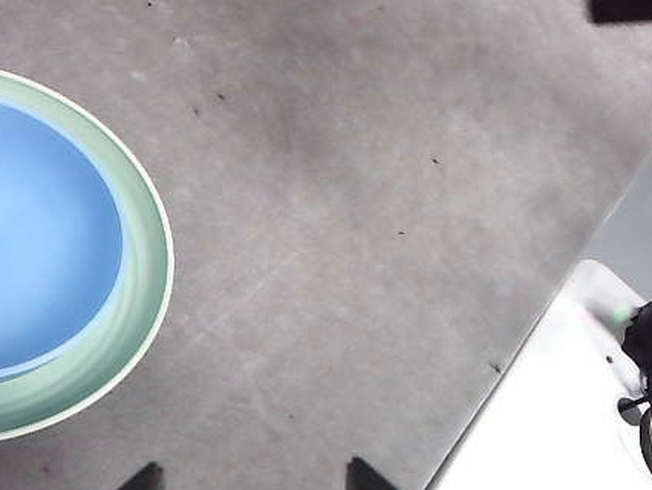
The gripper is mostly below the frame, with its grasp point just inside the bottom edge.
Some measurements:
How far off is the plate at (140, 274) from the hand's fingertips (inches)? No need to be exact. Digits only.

9

